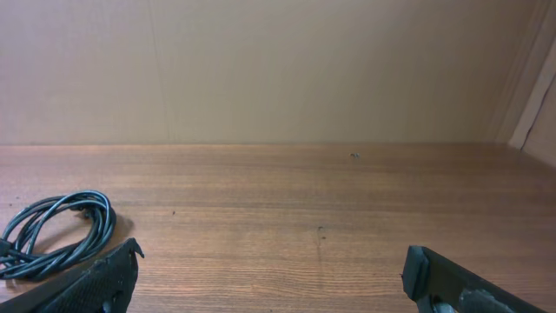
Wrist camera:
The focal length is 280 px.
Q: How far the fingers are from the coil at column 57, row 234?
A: 404 millimeters
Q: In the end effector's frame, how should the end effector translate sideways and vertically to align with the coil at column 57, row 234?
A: left 290 millimeters, down 177 millimeters
